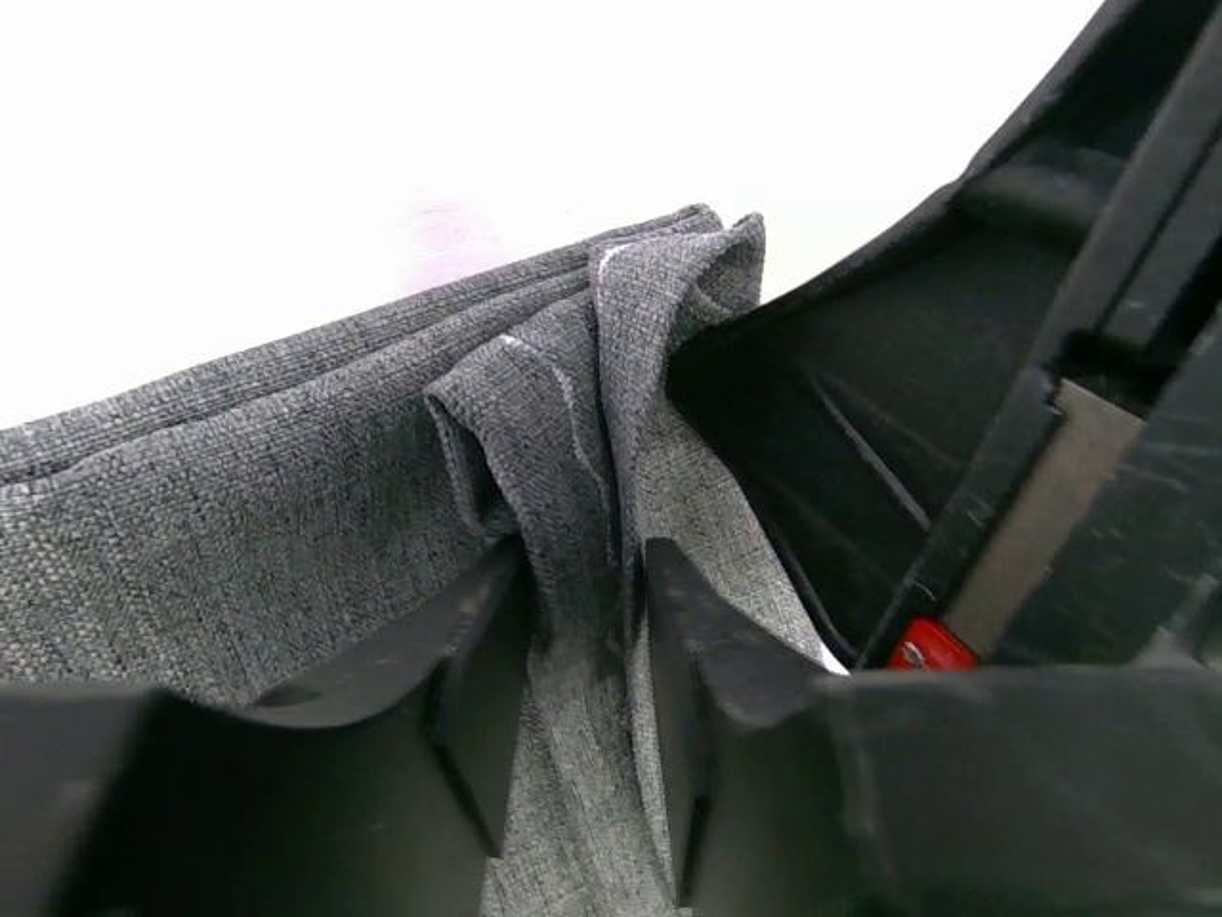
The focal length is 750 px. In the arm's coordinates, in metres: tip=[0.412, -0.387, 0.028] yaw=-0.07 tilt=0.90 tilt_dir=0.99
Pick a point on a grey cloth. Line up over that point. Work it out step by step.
Grey cloth: at (575, 440)
Spot straight below the gripper: (587, 550)
Gap right in the picture ~ -0.002 m
Gap up in the picture ~ 0.022 m
Picture right, in the arm's axes = (cos(yaw), sin(yaw)) = (cos(-0.07), sin(-0.07)) = (0.998, -0.070)
Picture up, in the arm's axes = (-sin(yaw), cos(yaw)) = (0.070, 0.998)
Move = gap right * picture right + gap up * picture up = -0.002 * (0.998, -0.070) + 0.022 * (0.070, 0.998) = (0.000, 0.022) m
New position = tip + move = (0.412, -0.387) + (0.000, 0.022) = (0.412, -0.365) m
Length of the move = sqrt(0.000**2 + 0.022**2) = 0.022 m
Lined up to begin with (within 0.02 m)? 0.022 >= 0.02, so no
